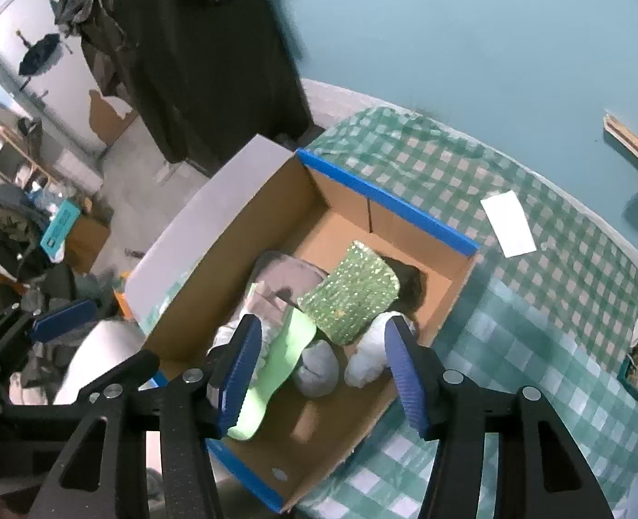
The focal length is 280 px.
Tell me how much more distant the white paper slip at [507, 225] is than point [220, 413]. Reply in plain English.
Taking point [220, 413] as the reference, the white paper slip at [507, 225] is farther away by 0.571 meters.

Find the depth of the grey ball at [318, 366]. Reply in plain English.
The grey ball at [318, 366] is at a depth of 0.285 meters.

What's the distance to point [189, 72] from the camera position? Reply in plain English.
Point [189, 72] is at a depth of 0.615 meters.

